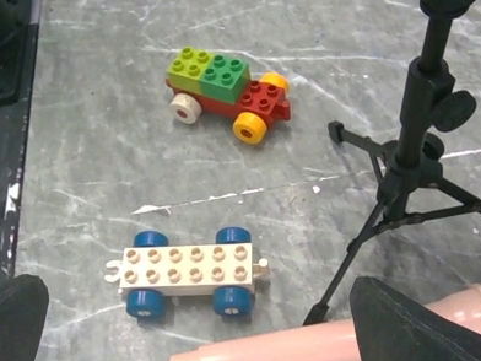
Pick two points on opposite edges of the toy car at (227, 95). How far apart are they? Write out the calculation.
True span ≈ 11.2 cm
Edge pixels: (167, 76), (290, 116)
Span in the image = √((290 − 167)² + (116 − 76)²) = 129 px
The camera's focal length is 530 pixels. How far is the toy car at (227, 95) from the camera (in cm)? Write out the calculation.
Depth = focal length × true span / span in the image = 530 × 11.2 / 129 = 46.0 cm
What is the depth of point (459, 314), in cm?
32.1
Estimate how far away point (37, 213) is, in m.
0.466
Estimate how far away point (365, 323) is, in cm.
13.7
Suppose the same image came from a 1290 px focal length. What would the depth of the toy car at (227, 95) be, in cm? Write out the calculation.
Depth = focal length × true span / span in the image = 1290 × 11.2 / 129 = 112.0 cm
